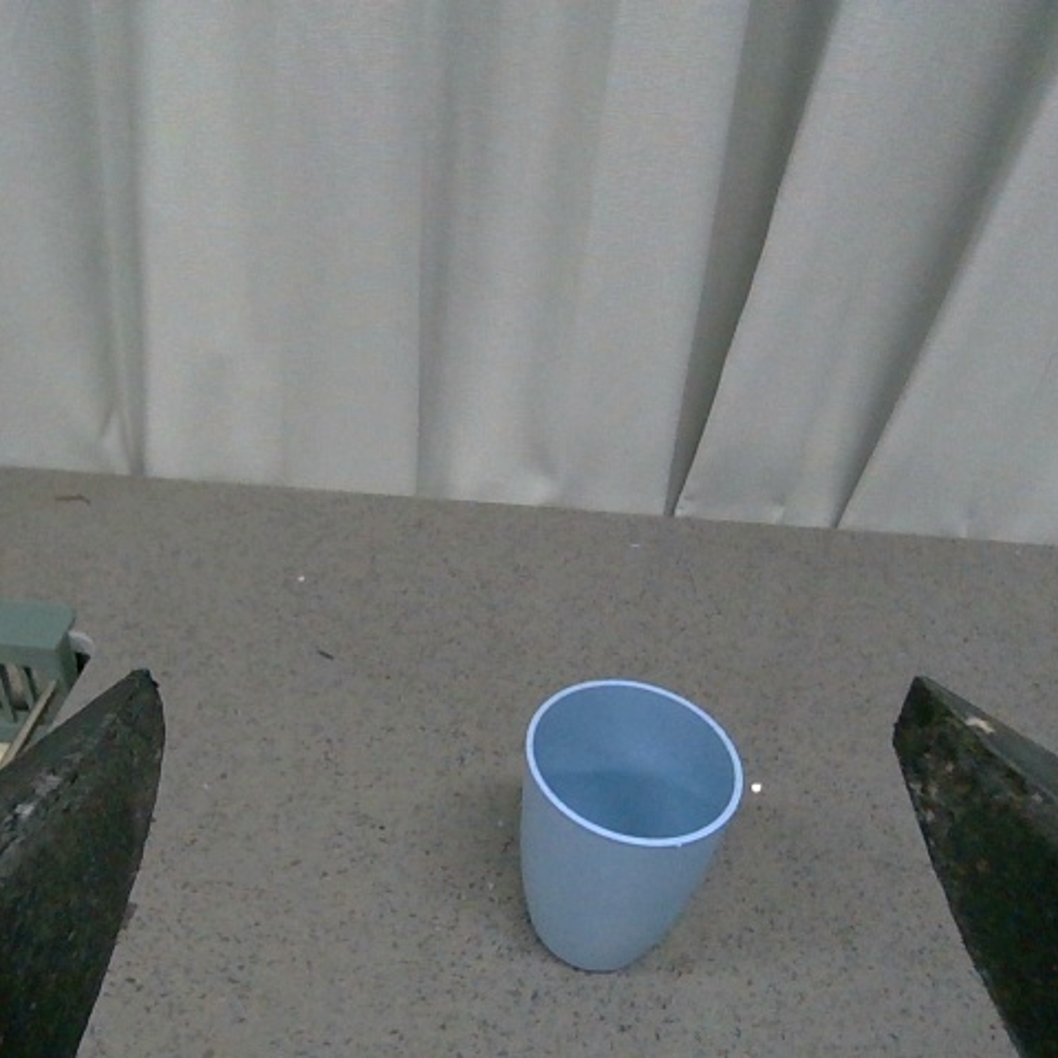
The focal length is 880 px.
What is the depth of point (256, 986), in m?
0.350
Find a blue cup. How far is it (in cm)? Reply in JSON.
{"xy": [631, 794], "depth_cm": 37.8}
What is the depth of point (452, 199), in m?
0.553
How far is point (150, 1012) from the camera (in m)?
0.338
